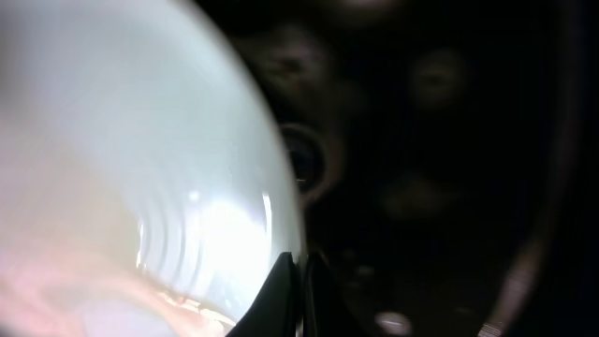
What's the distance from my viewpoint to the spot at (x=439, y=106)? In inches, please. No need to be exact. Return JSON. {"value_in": 4}
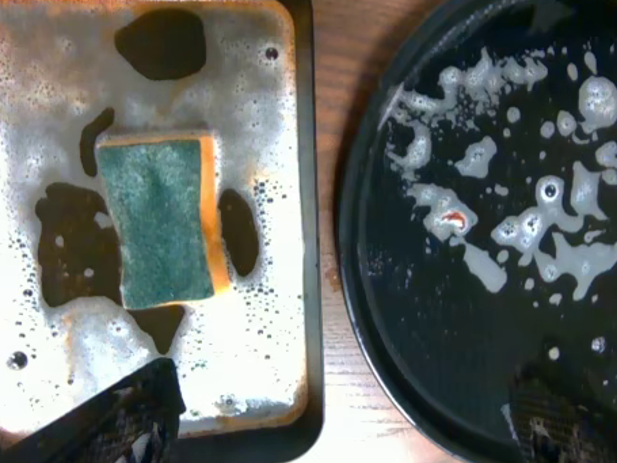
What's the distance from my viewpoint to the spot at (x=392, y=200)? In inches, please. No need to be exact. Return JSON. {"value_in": 11}
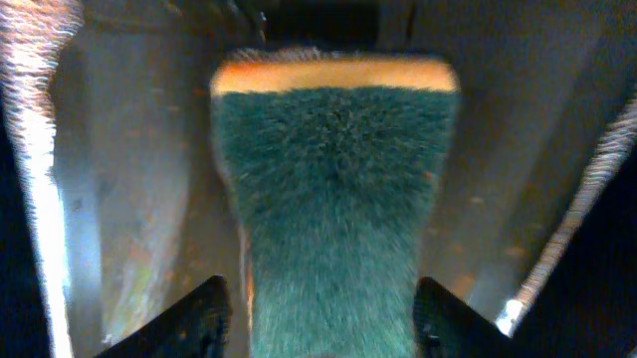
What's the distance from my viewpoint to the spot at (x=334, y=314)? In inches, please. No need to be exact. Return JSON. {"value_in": 4}
